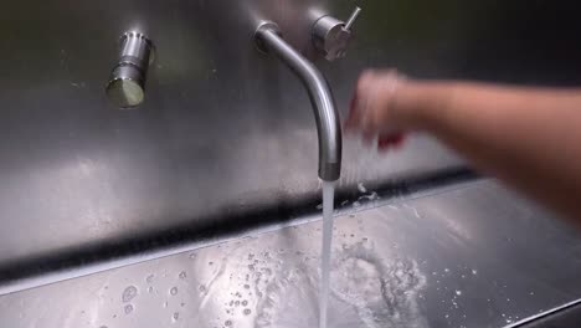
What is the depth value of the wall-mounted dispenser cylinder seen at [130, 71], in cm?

63.4 cm

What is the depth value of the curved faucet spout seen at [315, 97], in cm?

62.7 cm

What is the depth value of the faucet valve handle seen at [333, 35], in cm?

75.7 cm

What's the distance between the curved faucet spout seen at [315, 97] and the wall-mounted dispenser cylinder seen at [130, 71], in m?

0.207 m

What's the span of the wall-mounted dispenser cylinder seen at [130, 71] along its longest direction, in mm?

86 mm

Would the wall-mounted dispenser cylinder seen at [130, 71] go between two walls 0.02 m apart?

no

